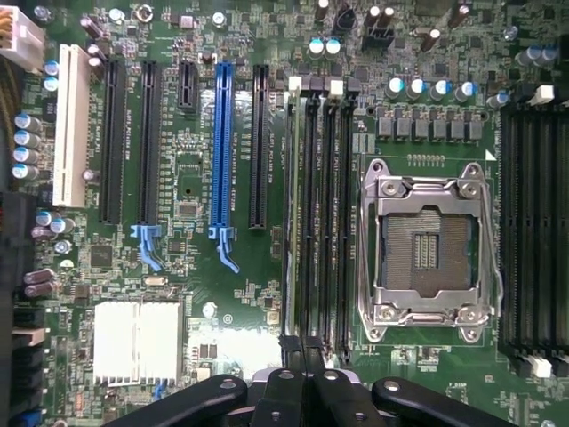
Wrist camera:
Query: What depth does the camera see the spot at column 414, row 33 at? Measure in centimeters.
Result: 20 centimeters
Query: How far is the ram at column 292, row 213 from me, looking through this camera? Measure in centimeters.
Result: 20 centimeters
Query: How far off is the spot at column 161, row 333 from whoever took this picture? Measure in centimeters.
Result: 19 centimeters
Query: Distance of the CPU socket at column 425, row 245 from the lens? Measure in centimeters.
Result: 20 centimeters
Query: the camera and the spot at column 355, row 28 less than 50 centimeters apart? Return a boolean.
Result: true
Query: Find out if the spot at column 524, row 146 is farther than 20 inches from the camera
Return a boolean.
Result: false
